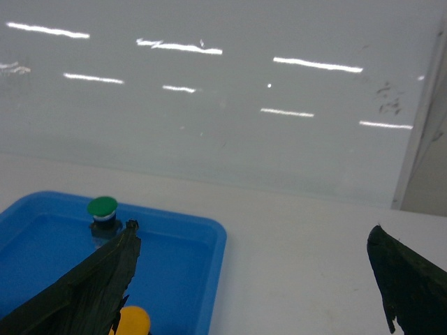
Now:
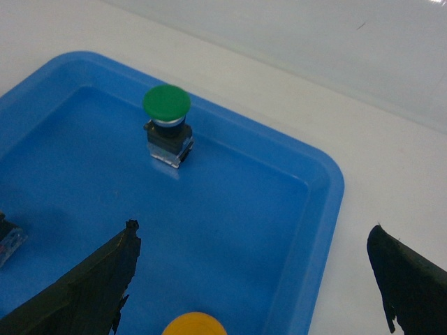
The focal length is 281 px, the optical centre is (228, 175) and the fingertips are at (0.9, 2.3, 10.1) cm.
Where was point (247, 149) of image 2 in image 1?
[165, 230]
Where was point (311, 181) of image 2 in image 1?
[207, 240]
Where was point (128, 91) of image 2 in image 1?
[75, 210]
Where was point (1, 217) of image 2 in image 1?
out of view
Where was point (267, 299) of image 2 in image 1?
[184, 321]
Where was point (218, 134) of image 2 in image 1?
[146, 226]
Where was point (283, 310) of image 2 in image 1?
[192, 320]
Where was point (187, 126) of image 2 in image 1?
[118, 220]
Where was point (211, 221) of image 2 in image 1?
[143, 280]
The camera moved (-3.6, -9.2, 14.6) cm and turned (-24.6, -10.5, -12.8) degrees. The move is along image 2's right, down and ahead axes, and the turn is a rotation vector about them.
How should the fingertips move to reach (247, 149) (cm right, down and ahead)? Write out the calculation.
Same point in image 1: (165, 230)
Lens distortion: small
Without the rotation = (165, 230) rotated by (24.6, 10.5, 12.8) degrees = (220, 99)
Shift in y = 99 − 149 = -50 px
Pixels from centre = 99 − 175 = -76 px
Depth = (focal length × move down − pixels from centre × move ahead) ÷ shift = (281 × (-9.2) − (-76) × 14.6) ÷ (-50) = (-2585.2 − (-1109.6)) ÷ (-50) = -1475.6 ÷ (-50) = 29.5 cm
Right of the camera = (x − centre x) × depth ÷ focal length = (247 − 228) × 29.5 ÷ 281 = 2.0 cm
Down from the camera = (y − centre y) × depth ÷ focal length = (149 − 175) × 29.5 ÷ 281 = -2.7 cm
Offset = (right, down, depth) − fingertips = (2.0, -2.7, 29.5) − (0.9, 2.3, 10.1) = (1.1, -5.0, 19.4) cm
Between the fingers? no
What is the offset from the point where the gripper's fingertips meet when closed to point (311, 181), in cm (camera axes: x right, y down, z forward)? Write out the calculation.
Same point in image 1: (207, 240)
Lens distortion: small
Without the rotation = (207, 240) rotated by (24.6, 10.5, 12.8) degrees = (259, 118)
Shift in y = 118 − 181 = -63 px
Pixels from centre = 118 − 175 = -57 px
Depth = (focal length × move down − pixels from centre × move ahead) ÷ shift = (281 × (-9.2) − (-57) × 14.6) ÷ (-63) = (-2585.2 − (-832.2)) ÷ (-63) = -1753 ÷ (-63) = 27.8 cm
Right of the camera = (x − centre x) × depth ÷ focal length = (311 − 228) × 27.8 ÷ 281 = 8.2 cm
Down from the camera = (y − centre y) × depth ÷ focal length = (181 − 175) × 27.8 ÷ 281 = 0.6 cm
Offset = (right, down, depth) − fingertips = (8.2, 0.6, 27.8) − (0.9, 2.3, 10.1) = (7.3, -1.7, 17.7) cm
Between the fingers? no
